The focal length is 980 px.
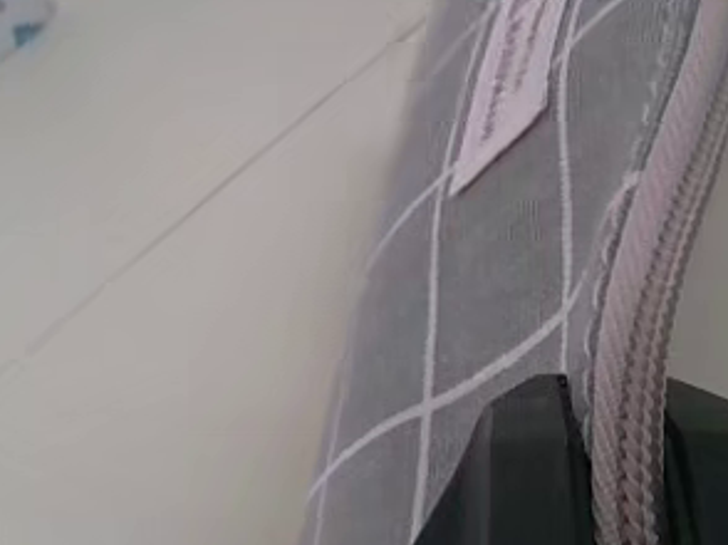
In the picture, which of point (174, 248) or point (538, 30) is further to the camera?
point (174, 248)

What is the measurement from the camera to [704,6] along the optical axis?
102mm

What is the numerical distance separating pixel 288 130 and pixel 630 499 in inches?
10.96

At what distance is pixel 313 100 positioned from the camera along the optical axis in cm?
34.4

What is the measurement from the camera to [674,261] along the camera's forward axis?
79 millimetres

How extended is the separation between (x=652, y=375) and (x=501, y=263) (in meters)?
0.061

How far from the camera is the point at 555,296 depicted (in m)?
0.114

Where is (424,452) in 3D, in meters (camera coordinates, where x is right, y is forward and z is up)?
(0.008, 0.132, -0.024)

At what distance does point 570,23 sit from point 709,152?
68 millimetres

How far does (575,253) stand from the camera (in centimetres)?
11.2

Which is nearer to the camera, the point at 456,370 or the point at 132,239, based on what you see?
the point at 456,370

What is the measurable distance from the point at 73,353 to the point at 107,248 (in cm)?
5.2

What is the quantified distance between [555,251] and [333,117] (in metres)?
0.214

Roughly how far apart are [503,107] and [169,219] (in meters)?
0.189

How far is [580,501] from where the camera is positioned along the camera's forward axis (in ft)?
0.223

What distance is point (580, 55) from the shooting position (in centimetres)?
13.9

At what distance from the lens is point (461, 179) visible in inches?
6.39

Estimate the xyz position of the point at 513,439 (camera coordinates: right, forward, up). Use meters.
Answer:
(0.011, 0.073, -0.013)

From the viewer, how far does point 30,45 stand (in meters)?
0.562

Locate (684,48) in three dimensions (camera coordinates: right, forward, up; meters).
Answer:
(0.034, 0.101, 0.024)
